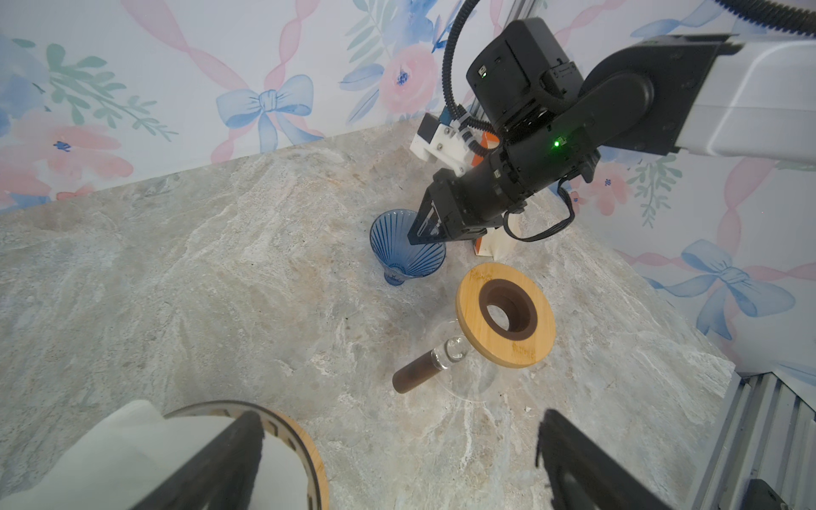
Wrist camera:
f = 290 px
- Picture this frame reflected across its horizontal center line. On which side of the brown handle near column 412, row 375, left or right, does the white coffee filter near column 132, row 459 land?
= left
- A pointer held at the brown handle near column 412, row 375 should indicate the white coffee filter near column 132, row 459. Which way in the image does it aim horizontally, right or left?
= left
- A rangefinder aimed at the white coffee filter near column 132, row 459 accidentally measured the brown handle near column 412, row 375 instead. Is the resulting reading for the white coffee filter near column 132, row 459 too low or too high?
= too high
